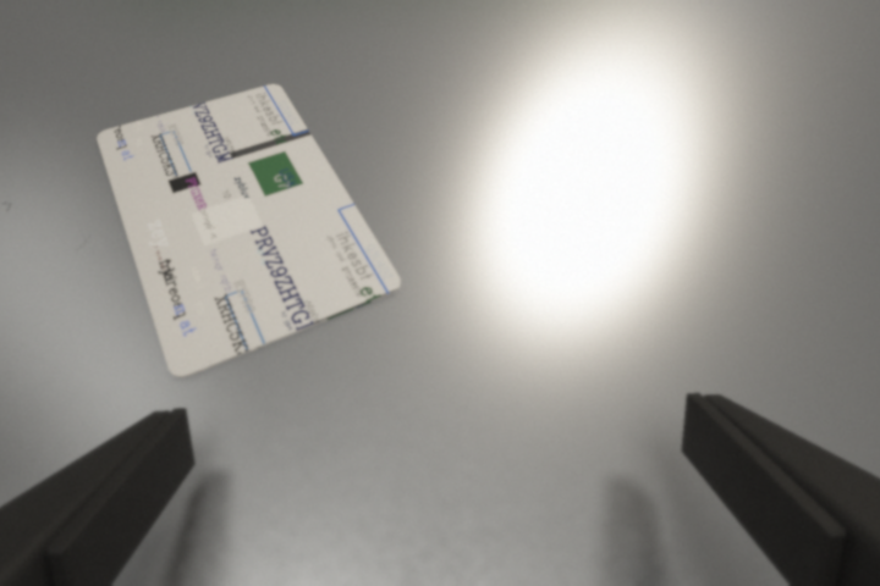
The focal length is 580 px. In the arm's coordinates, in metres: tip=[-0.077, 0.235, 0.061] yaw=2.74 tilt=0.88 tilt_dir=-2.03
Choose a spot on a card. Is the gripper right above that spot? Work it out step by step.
Card: pixel (238, 227)
Spot straight below the gripper: (430, 458)
Error right in the image ≈ -0.047 m
Error up in the image ≈ 0.058 m
Image right, in the arm's axes = (cos(yaw), sin(yaw)) = (cos(2.74), sin(2.74)) = (-0.920, 0.391)
Image up, in the arm's axes = (-sin(yaw), cos(yaw)) = (-0.391, -0.920)
Move = error right × image right + error up × image up = -0.047 × (-0.920, 0.391) + 0.058 × (-0.391, -0.920) = (0.021, -0.072) m
Target = tip + move = (-0.077, 0.235) + (0.021, -0.072) = (-0.056, 0.163) m
Length of the move = √(0.021² + (-0.072)²) = 0.075 m
Lined up (within 0.02 m)? 0.075 ≥ 0.02, so no
